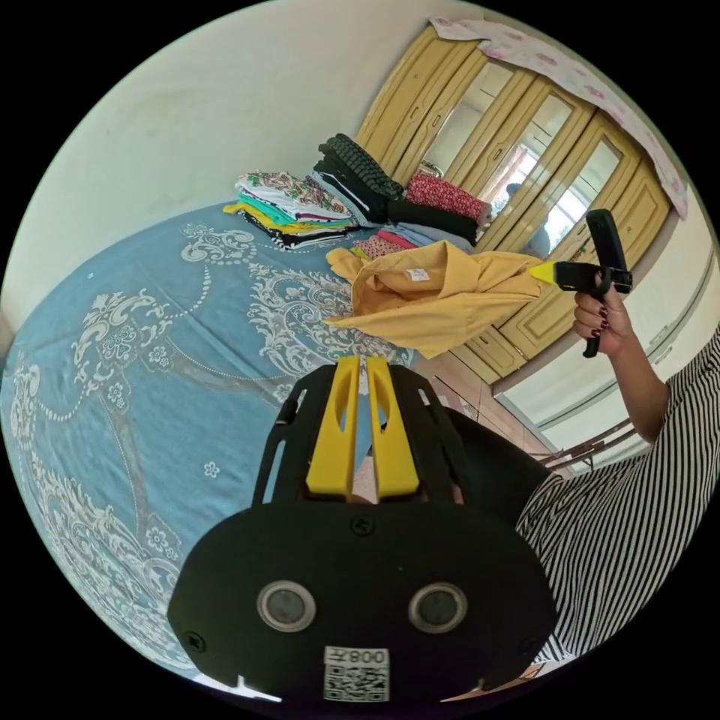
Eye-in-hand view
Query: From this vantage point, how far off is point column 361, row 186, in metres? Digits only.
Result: 0.728
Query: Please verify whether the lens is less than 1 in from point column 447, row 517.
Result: no
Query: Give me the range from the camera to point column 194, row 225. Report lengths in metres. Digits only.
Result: 0.539
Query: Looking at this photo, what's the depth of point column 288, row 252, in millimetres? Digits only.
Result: 642
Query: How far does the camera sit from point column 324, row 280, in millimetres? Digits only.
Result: 630
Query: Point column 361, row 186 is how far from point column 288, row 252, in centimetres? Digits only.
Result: 48.1
